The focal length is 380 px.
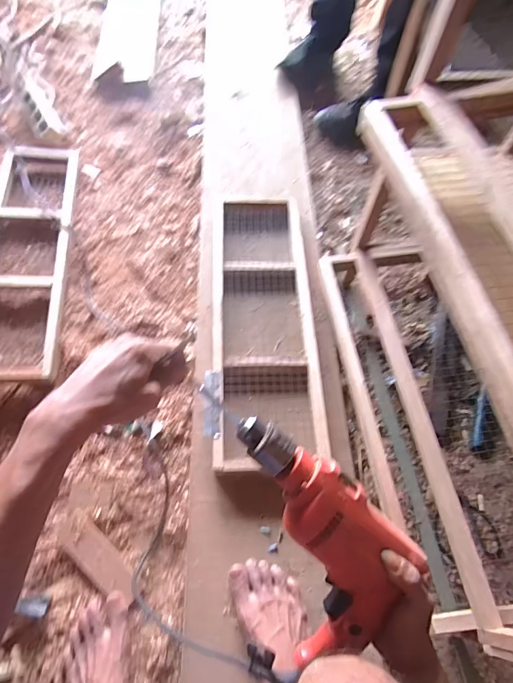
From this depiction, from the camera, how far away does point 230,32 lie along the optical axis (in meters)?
1.415

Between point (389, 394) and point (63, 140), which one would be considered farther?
point (63, 140)

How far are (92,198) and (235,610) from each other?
3.119ft

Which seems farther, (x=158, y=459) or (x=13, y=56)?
(x=13, y=56)

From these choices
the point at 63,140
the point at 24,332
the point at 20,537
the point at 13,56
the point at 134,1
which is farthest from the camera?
the point at 134,1

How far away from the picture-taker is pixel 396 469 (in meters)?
0.676

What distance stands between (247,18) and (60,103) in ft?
2.693

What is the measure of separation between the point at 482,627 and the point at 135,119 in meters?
1.407

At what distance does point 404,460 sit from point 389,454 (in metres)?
0.027

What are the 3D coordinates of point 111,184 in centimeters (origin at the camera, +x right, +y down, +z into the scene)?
(-38.2, -41.3, 100.3)

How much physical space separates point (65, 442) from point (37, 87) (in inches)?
48.67

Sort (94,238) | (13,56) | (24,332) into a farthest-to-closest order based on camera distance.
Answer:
(13,56) → (94,238) → (24,332)

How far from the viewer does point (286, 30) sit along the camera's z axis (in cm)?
148.4

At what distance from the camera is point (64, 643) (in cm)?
52.9

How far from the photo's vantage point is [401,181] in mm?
463

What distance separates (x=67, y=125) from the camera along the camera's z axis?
1.082 meters

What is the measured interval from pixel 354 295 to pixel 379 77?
2.214 feet

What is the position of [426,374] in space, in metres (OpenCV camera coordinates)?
(0.348, 0.070, 0.795)

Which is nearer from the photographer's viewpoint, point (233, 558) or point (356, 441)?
point (233, 558)

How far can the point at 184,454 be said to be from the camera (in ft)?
2.215

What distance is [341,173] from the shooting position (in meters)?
1.088

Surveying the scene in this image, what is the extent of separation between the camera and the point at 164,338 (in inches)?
30.99

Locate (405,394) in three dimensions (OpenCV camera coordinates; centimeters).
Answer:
(24.3, 8.8, 62.9)
